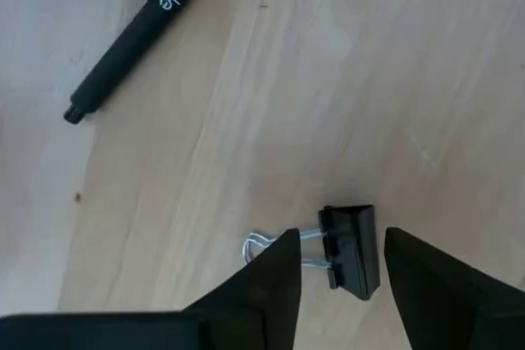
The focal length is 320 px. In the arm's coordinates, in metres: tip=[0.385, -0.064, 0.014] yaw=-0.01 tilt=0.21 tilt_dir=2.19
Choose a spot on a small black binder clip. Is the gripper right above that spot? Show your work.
Small black binder clip: pixel (353, 248)
Where the gripper would land: (341, 230)
Error right in the image: about 0.004 m
Error up in the image: about -0.006 m
Image right, in the arm's axes = (cos(yaw), sin(yaw)) = (cos(-0.01), sin(-0.01)) = (1.000, -0.010)
Image up, in the arm's axes = (-sin(yaw), cos(yaw)) = (0.010, 1.000)
Move = error right * image right + error up * image up = 0.004 * (1.000, -0.010) + (-0.006) * (0.010, 1.000) = (0.004, -0.006) m
Target = tip + move = (0.385, -0.064) + (0.004, -0.006) = (0.389, -0.070) m
Length of the move = sqrt(0.004^2 + (-0.006)^2) = 0.007 m
Lined up (within 0.02 m)? 0.007 < 0.02, so yes
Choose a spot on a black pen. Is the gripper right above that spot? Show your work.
Black pen: pixel (129, 55)
Where the gripper would land: (341, 230)
Error right in the image: about -0.084 m
Error up in the image: about 0.066 m
Image right, in the arm's axes = (cos(yaw), sin(yaw)) = (cos(-0.01), sin(-0.01)) = (1.000, -0.010)
Image up, in the arm's axes = (-sin(yaw), cos(yaw)) = (0.010, 1.000)
Move = error right * image right + error up * image up = -0.084 * (1.000, -0.010) + 0.066 * (0.010, 1.000) = (-0.083, 0.067) m
Target = tip + move = (0.385, -0.064) + (-0.083, 0.067) = (0.302, 0.003) m
Length of the move = sqrt((-0.083)^2 + 0.067^2) = 0.107 m
Lined up (within 0.02 m)? 0.107 >= 0.02, so no
